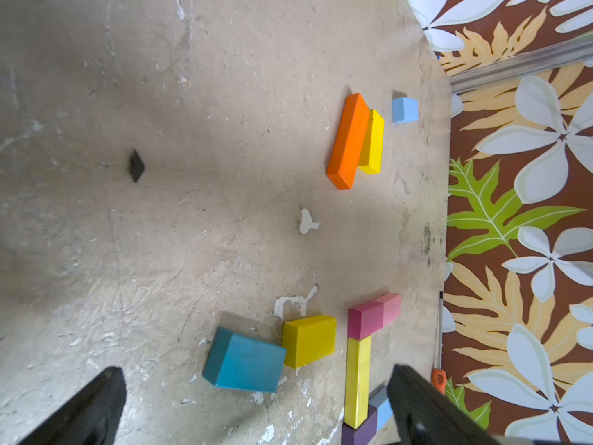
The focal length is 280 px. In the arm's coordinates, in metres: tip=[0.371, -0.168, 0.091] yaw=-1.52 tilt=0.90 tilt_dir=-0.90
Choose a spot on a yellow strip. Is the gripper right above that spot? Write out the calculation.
Yellow strip: at (358, 381)
Spot straight below the gripper: (159, 326)
Offset right in the picture ≈ 0.217 m
Offset up in the picture ≈ -0.105 m
Picture right, in the arm's axes = (cos(yaw), sin(yaw)) = (cos(-1.52), sin(-1.52)) = (0.051, -0.999)
Picture up, in the arm's axes = (-sin(yaw), cos(yaw)) = (0.999, 0.051)
Move = offset right × picture right + offset up × picture up = 0.217 × (0.051, -0.999) + (-0.105) × (0.999, 0.051) = (-0.094, -0.222) m
New position = tip + move = (0.371, -0.168) + (-0.094, -0.222) = (0.277, -0.390) m
Length of the move = √((-0.094)² + (-0.222)²) = 0.241 m
Lined up (within 0.02 m)? 0.241 ≥ 0.02, so no
